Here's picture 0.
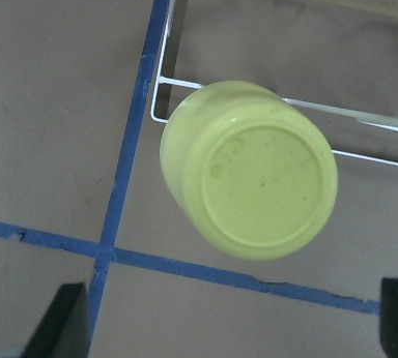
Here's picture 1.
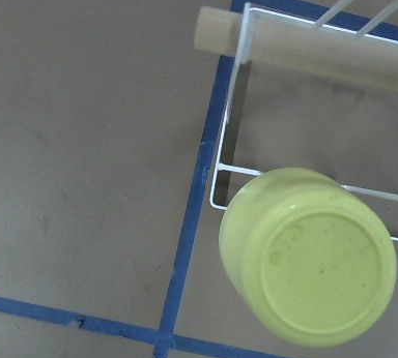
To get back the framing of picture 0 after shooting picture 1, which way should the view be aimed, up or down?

down

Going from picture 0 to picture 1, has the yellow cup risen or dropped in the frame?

dropped

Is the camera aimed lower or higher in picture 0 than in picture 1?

lower

